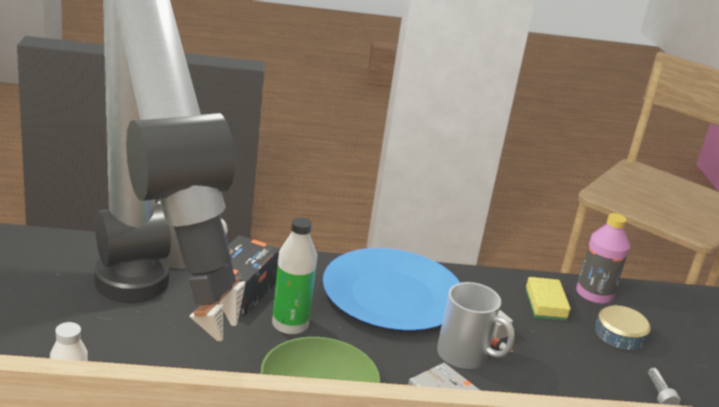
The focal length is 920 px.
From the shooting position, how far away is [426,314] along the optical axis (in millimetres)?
1529

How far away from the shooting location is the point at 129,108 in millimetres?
1345

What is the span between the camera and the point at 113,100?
1.345m

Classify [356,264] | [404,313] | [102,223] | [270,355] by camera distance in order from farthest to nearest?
[356,264] → [404,313] → [102,223] → [270,355]

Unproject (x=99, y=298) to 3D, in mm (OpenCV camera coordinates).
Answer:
(-411, 150, 1462)

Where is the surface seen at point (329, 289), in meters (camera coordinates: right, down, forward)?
(-0.050, 0.143, 1.532)

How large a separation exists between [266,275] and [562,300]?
505 mm

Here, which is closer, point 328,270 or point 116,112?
point 116,112

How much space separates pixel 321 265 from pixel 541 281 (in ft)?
1.268

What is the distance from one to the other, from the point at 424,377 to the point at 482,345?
0.394ft

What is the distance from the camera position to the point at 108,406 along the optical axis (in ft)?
2.758

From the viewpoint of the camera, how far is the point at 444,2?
278.7 centimetres

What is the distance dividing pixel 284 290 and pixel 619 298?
632mm

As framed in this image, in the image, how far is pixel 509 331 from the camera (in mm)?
1390

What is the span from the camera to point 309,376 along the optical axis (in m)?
1.355

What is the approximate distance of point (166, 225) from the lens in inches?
56.87
